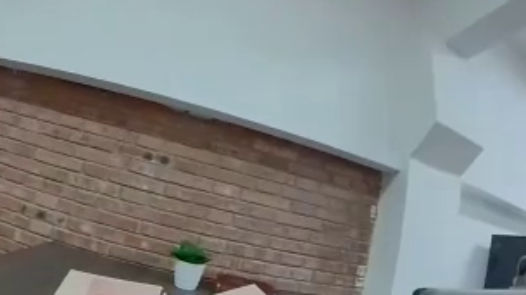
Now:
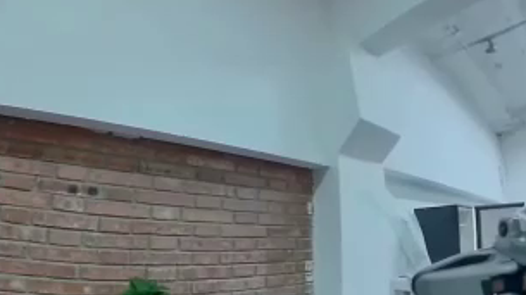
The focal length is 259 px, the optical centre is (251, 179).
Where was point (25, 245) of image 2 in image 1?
[99, 197]
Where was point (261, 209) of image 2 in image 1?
[320, 203]
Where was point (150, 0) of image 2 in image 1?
out of view
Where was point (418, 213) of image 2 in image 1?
[494, 239]
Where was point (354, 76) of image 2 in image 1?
[434, 77]
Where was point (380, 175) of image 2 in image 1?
[456, 189]
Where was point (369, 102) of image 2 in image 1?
[450, 106]
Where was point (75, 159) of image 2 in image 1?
[153, 131]
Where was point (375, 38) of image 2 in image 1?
[460, 39]
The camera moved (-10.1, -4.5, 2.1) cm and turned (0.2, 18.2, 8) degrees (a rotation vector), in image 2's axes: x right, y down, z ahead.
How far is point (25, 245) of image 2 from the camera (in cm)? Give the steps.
Same point in image 1: (99, 197)
Lens distortion: too large to triangulate
Depth by eye ≈ 72.3 cm
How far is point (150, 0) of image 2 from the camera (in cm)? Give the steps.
Same point in image 1: out of view, so can't triangulate
Depth by eye ≈ 96.7 cm
